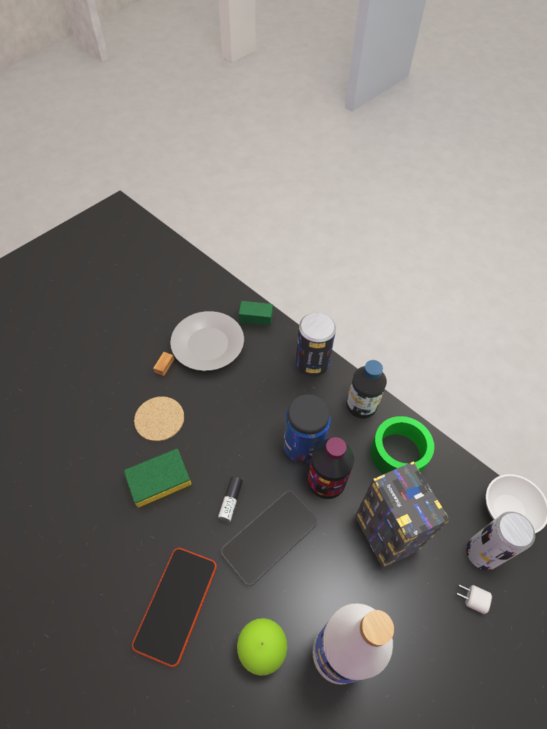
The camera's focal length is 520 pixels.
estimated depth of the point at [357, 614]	22.5 inches.
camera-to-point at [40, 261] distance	45.5 inches.
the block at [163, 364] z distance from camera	39.1 inches.
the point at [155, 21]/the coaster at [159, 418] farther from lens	The point at [155, 21].
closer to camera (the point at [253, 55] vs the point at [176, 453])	The point at [176, 453].
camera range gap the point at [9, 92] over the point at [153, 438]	78.1 inches.
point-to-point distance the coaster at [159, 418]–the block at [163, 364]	4.4 inches.
